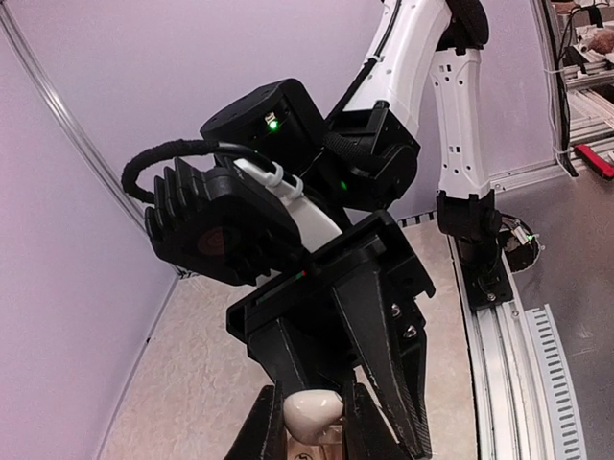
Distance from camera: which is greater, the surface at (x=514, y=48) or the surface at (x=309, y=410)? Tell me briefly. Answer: That's the surface at (x=514, y=48).
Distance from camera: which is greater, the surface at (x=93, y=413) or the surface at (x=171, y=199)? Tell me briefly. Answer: That's the surface at (x=93, y=413).
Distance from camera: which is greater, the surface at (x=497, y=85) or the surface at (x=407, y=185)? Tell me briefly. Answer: That's the surface at (x=497, y=85).
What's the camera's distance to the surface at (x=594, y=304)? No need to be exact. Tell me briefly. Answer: Close to 35 cm.
